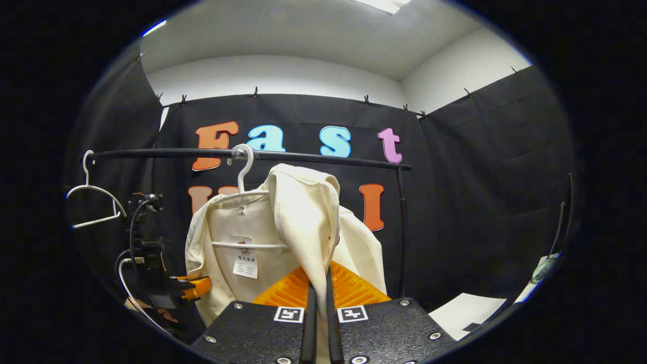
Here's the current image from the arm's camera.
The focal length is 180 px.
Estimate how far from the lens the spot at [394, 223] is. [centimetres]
95.9 cm
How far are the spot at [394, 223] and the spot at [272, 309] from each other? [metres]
1.031 m
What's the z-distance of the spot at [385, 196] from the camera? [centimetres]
98.2 cm
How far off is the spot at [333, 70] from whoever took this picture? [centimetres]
177.7 cm
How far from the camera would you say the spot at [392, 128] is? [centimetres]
117.0 cm
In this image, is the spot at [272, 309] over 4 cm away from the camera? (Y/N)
Y
